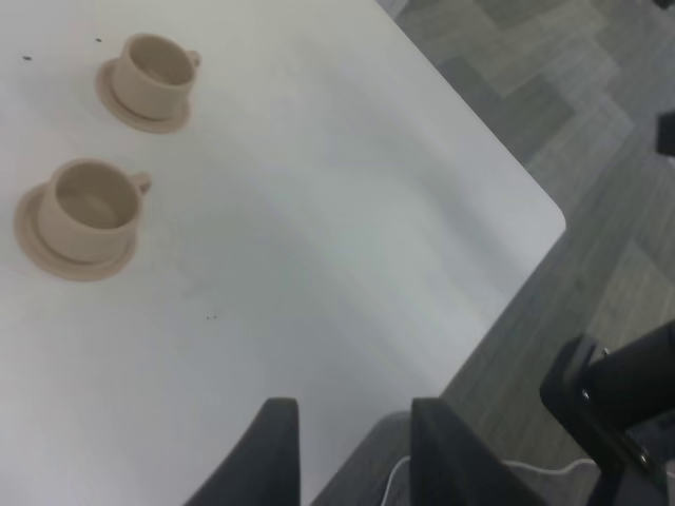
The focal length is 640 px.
Figure out the depth difference between point 586,435 and the closer point 63,150
(in inches)
=> Roughly 4.1 inches
What is the distance between the camera and point 322,410 in inches?
=> Roughly 16.0 inches
What is the distance between the camera and point 47,155 in inches?
=> Roughly 15.4 inches
Which is the closer of the two, point 305,70 or point 423,353?
=> Point 423,353
